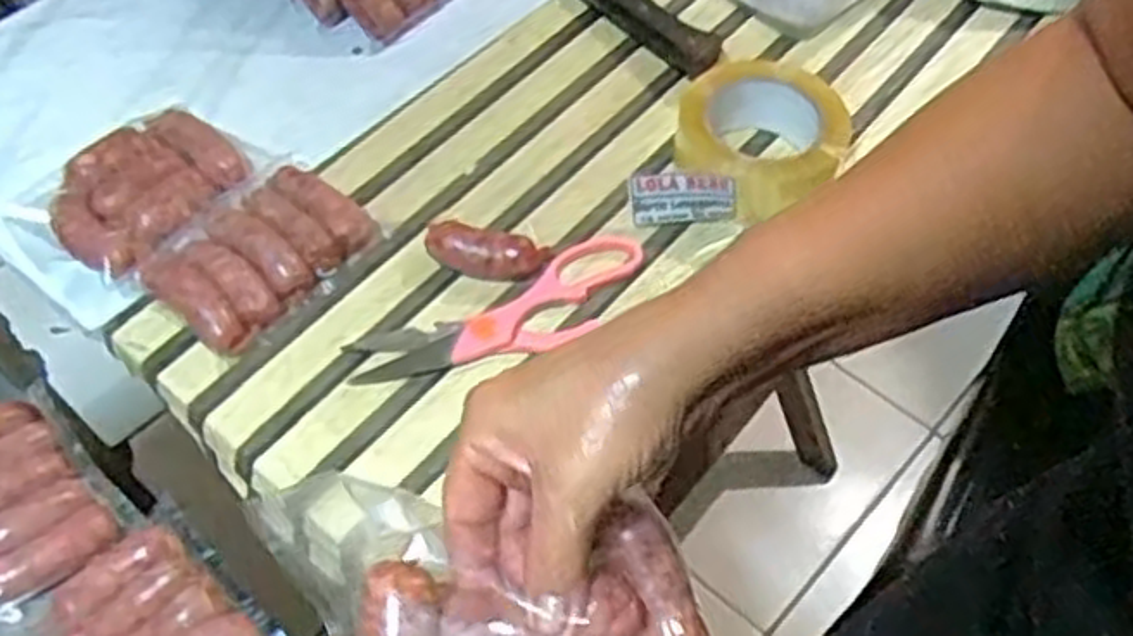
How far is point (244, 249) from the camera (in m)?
0.676
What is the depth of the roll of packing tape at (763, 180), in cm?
74.3
